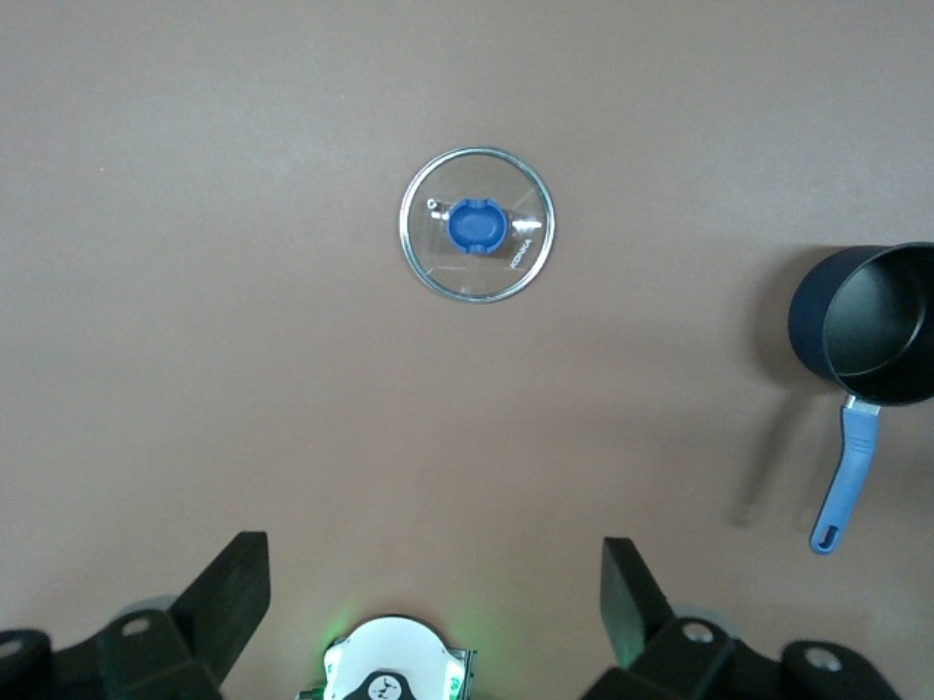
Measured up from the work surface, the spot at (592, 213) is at 0.00 m.
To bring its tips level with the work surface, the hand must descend 0.51 m.
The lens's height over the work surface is 0.66 m.
